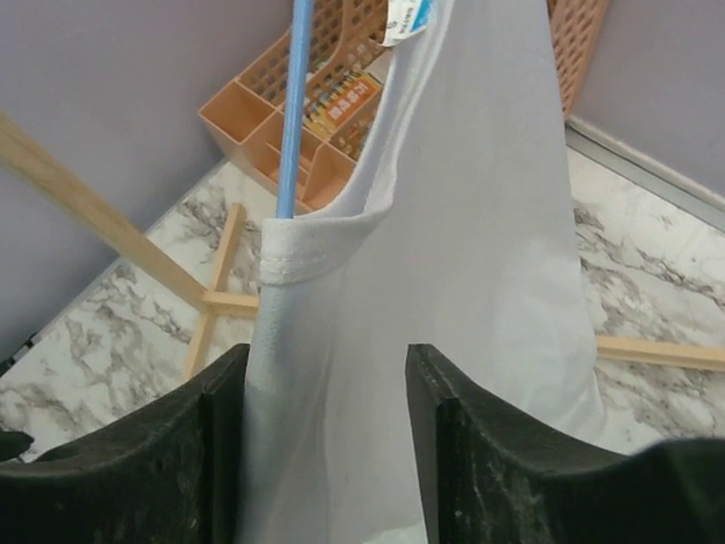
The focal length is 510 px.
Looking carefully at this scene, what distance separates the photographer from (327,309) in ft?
0.480

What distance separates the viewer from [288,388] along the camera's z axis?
13.6cm

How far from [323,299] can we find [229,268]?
0.507 m

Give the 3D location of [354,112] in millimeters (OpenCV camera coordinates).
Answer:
(-9, -181, 587)

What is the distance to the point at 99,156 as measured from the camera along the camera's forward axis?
0.589 m

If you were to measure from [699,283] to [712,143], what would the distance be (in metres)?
0.146

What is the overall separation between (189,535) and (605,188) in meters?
0.619

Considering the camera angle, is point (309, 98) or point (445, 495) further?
point (309, 98)

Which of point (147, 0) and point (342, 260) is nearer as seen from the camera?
point (342, 260)

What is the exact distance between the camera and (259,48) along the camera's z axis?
67.2 cm

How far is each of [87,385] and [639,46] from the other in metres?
0.706

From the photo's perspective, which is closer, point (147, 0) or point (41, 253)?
point (147, 0)

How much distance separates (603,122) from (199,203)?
0.516 m

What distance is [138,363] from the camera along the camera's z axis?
1.954 ft

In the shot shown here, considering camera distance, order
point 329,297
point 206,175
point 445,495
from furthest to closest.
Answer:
point 206,175
point 329,297
point 445,495

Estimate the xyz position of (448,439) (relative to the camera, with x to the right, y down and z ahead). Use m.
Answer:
(0.015, 0.029, 0.088)

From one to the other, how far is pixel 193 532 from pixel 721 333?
579 millimetres

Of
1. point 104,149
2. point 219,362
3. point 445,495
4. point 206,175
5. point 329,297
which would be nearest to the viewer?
point 445,495

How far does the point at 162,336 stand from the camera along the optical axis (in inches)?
23.86

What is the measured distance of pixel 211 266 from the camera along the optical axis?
2.083 feet

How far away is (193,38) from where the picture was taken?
1.932 feet

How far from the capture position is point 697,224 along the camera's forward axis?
0.565 meters

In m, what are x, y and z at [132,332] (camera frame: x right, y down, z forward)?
(-0.280, 0.074, 0.614)
